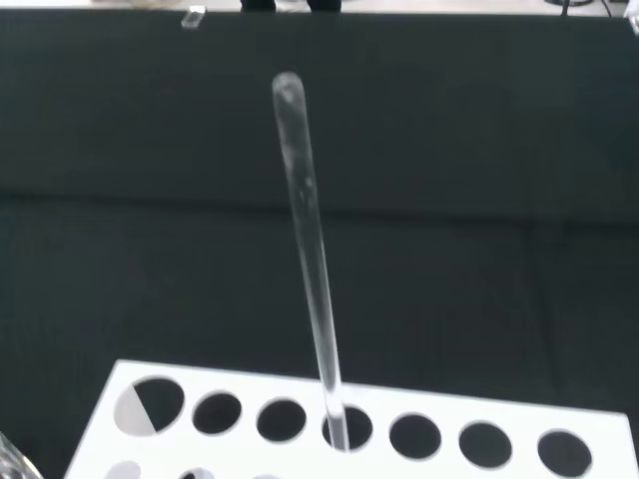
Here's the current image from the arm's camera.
i need the depth for the white plastic test tube rack located at [300, 399] -> 27 cm.
Please report the distance between the lens and the spot at pixel [210, 168]. -> 52 cm.
I'd like to know which is nearer the camera: the spot at pixel [440, 96] or the spot at pixel [558, 168]. -> The spot at pixel [558, 168].
Is it the case that the spot at pixel [510, 216] lies farther from the camera than the spot at pixel [489, 40]? Write 1 for yes and 0 for no. -> 0
How far is the spot at pixel [558, 168] away from the white plastic test tube rack located at [300, 399]? -> 34 cm.
Distance of the spot at pixel [61, 278] from the lens? -> 44 cm.
Can you measure the spot at pixel [489, 40] to the spot at pixel [61, 278]? -> 49 cm.
